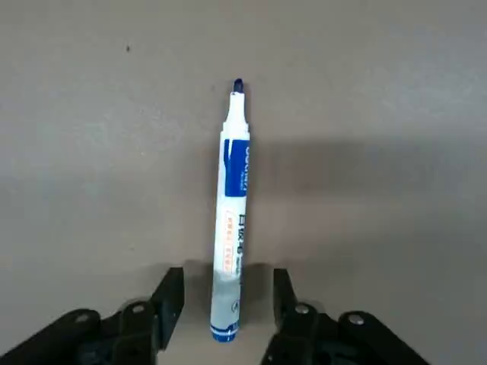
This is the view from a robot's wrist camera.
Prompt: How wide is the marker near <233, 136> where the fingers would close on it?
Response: 0.6 inches or so.

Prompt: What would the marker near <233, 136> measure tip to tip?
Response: I'd say 5.4 inches.

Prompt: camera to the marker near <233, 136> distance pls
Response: Maybe 5.6 inches.

